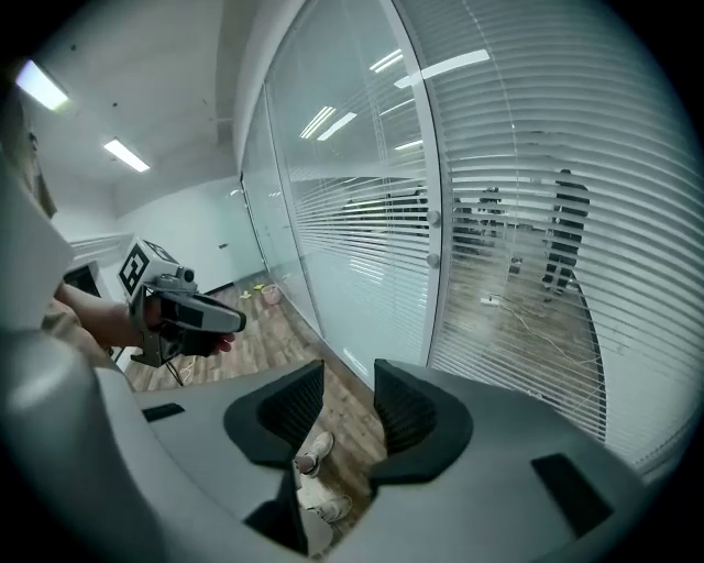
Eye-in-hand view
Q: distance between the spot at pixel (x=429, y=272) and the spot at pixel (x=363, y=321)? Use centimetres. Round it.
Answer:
57 cm.
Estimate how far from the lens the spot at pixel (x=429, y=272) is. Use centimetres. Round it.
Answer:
52 cm.
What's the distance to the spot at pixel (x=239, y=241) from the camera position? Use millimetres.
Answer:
3461 mm.
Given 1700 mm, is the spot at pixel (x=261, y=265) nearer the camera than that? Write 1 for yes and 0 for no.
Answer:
0
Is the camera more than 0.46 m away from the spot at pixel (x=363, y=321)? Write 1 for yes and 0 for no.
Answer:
1
